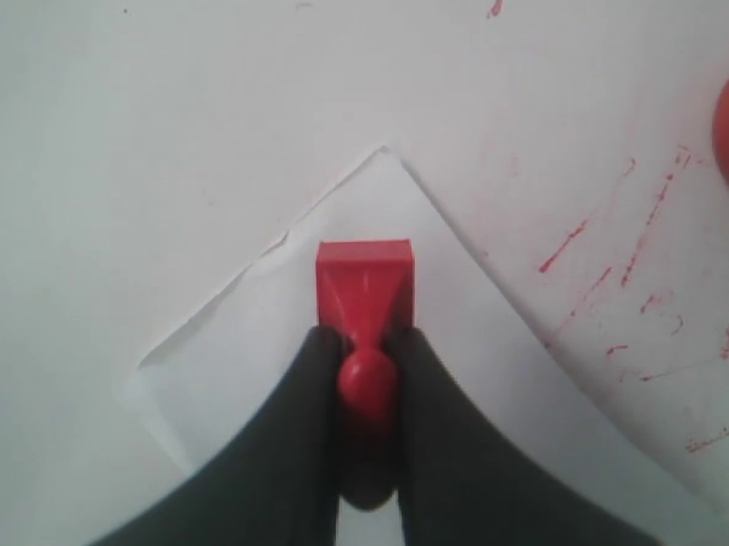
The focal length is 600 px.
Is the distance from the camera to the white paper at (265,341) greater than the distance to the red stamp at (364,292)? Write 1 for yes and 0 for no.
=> 1
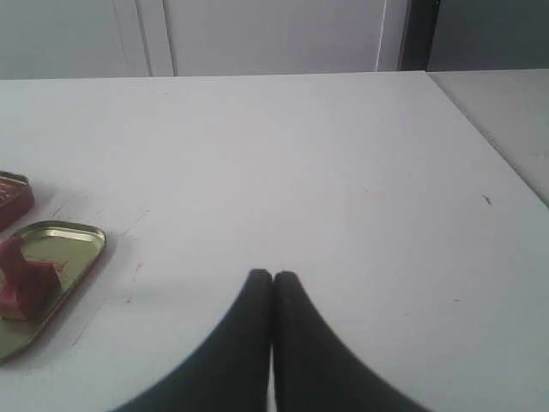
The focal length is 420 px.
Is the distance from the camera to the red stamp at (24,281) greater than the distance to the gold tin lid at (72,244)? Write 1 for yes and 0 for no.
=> 0
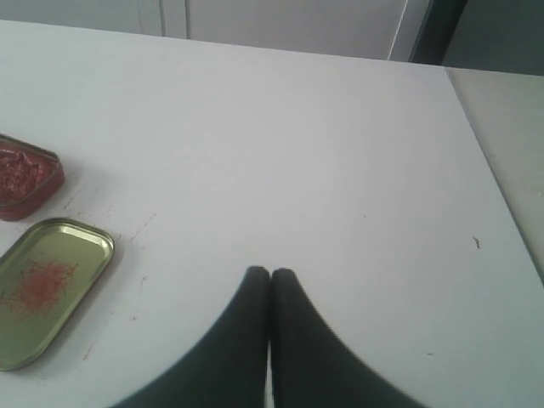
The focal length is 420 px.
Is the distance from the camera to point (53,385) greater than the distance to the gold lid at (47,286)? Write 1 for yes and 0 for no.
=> 0
